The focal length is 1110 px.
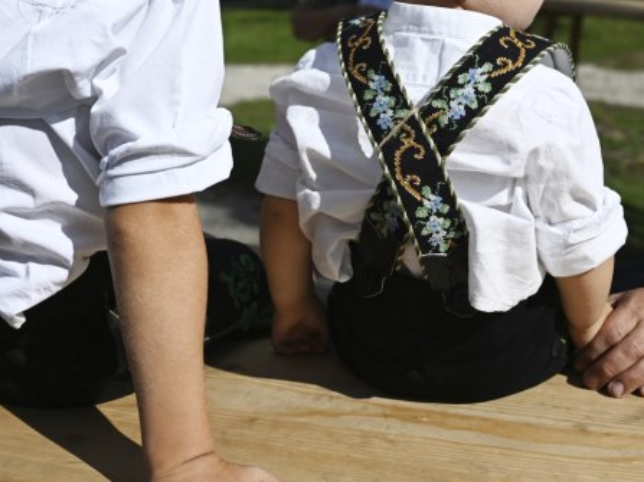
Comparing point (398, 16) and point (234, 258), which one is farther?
point (234, 258)

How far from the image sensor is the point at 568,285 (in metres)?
1.67

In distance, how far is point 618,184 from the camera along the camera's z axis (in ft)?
24.0

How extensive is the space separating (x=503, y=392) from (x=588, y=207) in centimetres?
36

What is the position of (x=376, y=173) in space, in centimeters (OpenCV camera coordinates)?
(8, -10, 158)

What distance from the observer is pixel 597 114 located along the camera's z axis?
9.92 m

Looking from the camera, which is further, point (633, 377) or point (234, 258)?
point (234, 258)

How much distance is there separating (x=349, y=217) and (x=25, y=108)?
0.49 meters

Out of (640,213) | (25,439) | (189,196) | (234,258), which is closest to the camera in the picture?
(189,196)

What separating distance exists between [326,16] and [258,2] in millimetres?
20489

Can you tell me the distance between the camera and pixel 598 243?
5.13 ft

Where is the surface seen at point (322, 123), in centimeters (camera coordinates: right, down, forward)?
(0, -17, 164)

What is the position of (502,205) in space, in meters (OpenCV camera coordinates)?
(0.25, -0.05, 1.54)

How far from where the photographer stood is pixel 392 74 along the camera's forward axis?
1565 mm

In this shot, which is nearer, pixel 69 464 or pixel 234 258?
pixel 69 464

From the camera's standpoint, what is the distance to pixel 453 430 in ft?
5.34

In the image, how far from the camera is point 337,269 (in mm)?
1724

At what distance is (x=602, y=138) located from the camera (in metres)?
8.91

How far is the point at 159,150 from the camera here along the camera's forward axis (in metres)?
1.37

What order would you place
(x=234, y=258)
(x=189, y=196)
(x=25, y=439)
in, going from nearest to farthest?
1. (x=189, y=196)
2. (x=25, y=439)
3. (x=234, y=258)

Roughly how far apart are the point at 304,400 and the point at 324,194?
343mm

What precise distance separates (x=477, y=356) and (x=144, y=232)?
58 centimetres

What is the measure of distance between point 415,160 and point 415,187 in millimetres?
38
